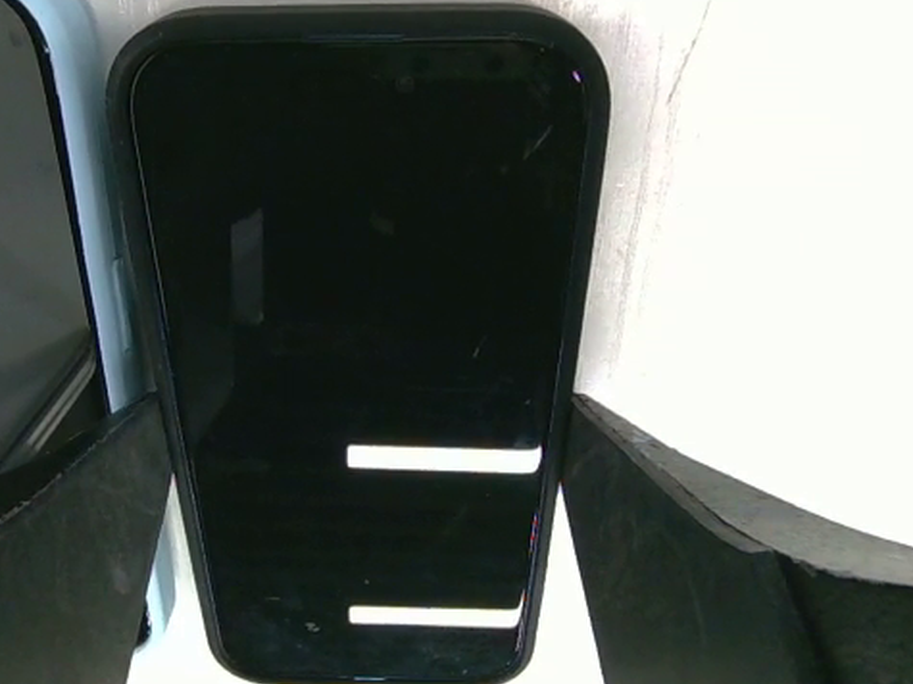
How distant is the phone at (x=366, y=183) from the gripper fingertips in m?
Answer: about 0.052 m
